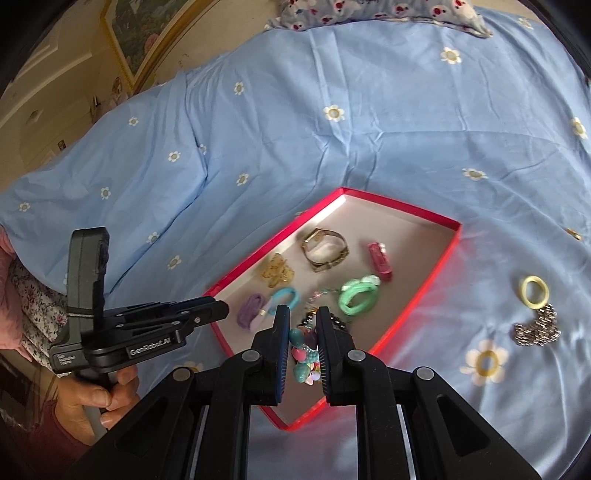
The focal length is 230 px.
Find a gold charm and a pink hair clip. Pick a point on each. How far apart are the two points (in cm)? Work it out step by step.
Gold charm: at (277, 270), depth: about 28.2 cm
Pink hair clip: at (378, 254), depth: about 26.0 cm
Difference in the image plane: about 12.3 cm
Depth difference = 28.2 - 26.0 = 2.2 cm
Straight-line distance = sqrt(difference in the image plane^2 + depth difference^2) = sqrt(12.3^2 + 2.2^2) = 12.5 cm
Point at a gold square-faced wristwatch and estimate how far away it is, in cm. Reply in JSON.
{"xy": [318, 235], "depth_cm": 31.3}
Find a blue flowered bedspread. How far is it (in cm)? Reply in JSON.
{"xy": [454, 124], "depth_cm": 32.0}
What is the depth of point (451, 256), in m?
0.224
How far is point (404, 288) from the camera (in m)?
0.223
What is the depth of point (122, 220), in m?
0.574
